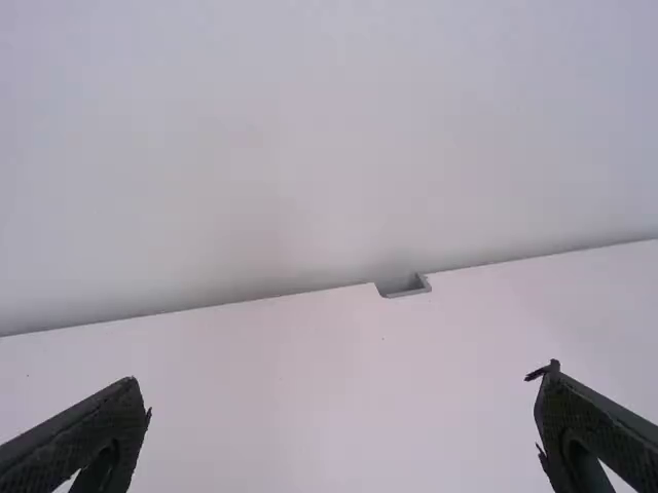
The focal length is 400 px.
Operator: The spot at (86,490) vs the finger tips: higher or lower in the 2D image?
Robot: lower
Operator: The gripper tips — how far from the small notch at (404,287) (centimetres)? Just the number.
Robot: 43.7
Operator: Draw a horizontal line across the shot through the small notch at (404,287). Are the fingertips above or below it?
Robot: below
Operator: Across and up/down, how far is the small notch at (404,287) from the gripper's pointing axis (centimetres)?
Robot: 8.6 right and 20.1 down
